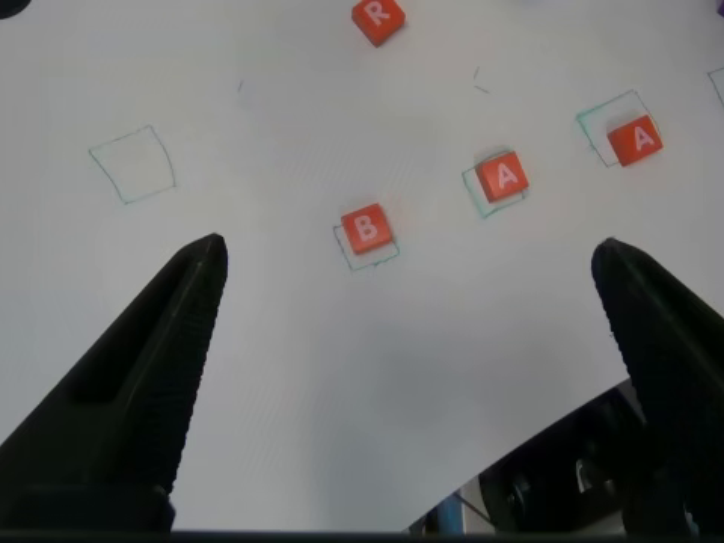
point x=658, y=493 range from camera (metres): 0.388
point x=530, y=139 / point x=481, y=217 distance (metres): 0.075
Distance (point x=380, y=44, point x=439, y=39) (metres): 0.047
